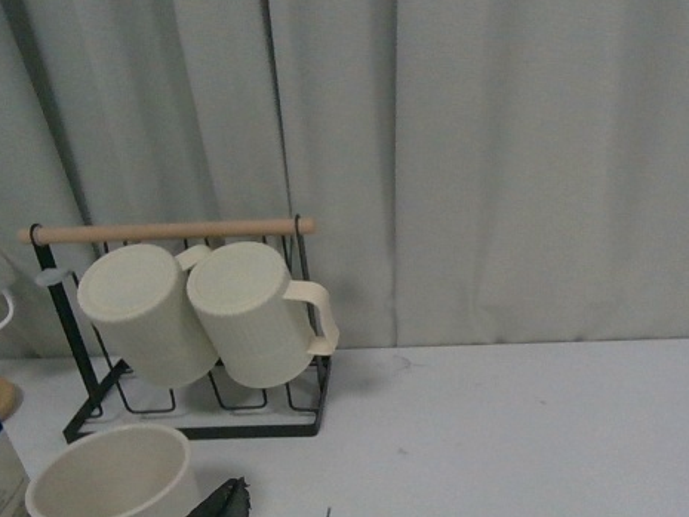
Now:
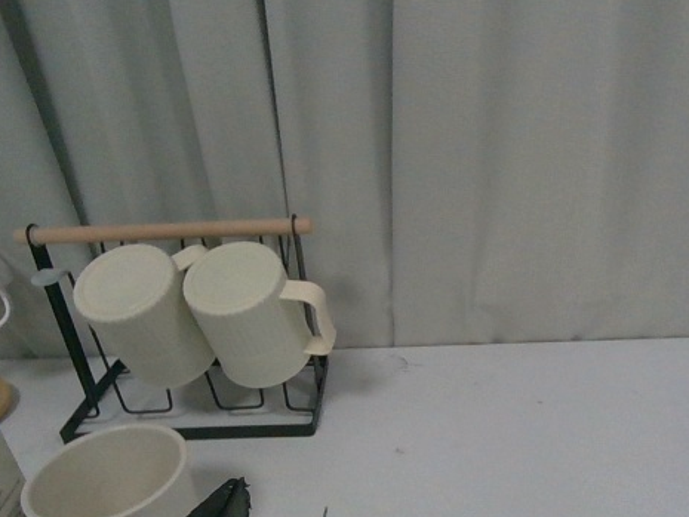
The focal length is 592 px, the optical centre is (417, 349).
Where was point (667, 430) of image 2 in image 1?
[670, 431]
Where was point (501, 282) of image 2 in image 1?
[504, 282]
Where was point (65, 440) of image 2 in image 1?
[69, 440]
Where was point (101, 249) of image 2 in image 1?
[104, 249]
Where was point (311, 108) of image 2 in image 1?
[315, 109]
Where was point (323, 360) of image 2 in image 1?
[326, 360]
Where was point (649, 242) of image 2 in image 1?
[652, 243]
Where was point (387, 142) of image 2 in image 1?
[390, 143]
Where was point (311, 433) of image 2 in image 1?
[314, 433]
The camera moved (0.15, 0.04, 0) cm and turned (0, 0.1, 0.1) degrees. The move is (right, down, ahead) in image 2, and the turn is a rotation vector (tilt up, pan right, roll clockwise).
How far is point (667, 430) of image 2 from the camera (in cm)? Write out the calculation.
Match in image 1: (670, 431)
Lens distortion: small
With the camera's turn undone = (670, 431) rotated by (0, -0.1, -0.1) degrees = (669, 430)
Disparity in x = 669 − 667 = 2 px, too small to triangulate
Depth by eye ≈ 52.5 cm
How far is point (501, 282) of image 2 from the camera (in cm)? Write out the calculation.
Match in image 1: (504, 282)
Lens distortion: small
With the camera's turn undone = (504, 282) rotated by (0, -0.1, -0.1) degrees = (503, 282)
Disparity in x = 503 − 501 = 2 px, too small to triangulate
Depth by eye ≈ 60.2 cm
